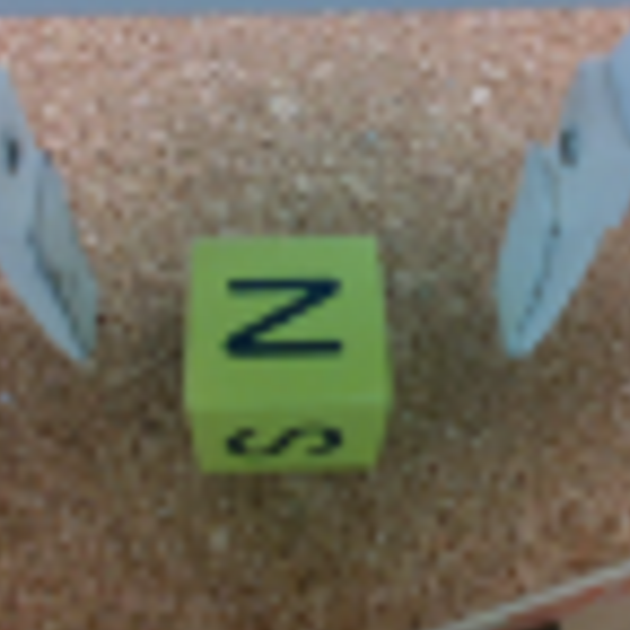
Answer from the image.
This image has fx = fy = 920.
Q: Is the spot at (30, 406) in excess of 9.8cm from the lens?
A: Yep.
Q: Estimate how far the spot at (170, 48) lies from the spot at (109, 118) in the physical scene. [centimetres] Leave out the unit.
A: 2.7
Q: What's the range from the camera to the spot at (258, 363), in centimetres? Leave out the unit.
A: 15.6
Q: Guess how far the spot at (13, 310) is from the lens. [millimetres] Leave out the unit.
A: 199
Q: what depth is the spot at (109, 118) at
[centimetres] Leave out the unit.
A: 22.7
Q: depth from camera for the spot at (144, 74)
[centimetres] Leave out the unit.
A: 23.4
